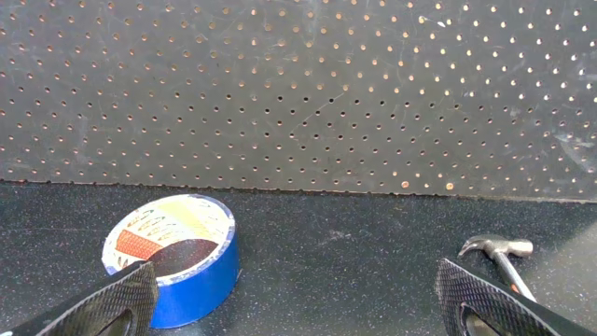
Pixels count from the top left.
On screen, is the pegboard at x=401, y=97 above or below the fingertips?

above

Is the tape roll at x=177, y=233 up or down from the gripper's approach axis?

down

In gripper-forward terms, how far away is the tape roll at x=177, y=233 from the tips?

5.4 inches

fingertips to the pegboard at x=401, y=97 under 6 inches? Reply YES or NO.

NO

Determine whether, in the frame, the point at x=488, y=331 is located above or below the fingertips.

below

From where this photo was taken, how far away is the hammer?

10.7 inches

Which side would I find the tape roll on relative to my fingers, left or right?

left

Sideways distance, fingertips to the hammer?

6.9 inches right

